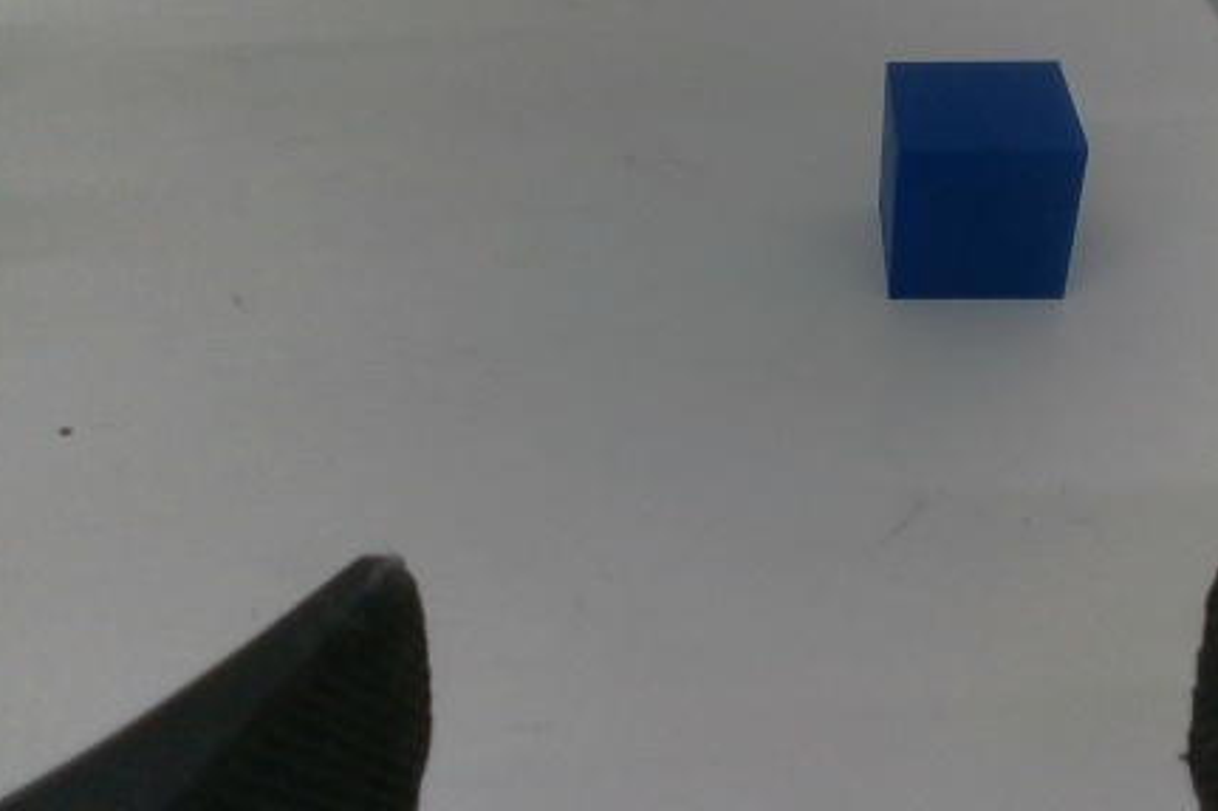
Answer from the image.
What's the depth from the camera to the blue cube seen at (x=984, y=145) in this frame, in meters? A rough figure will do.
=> 0.34 meters
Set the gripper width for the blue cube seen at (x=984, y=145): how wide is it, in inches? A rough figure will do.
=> 2 inches
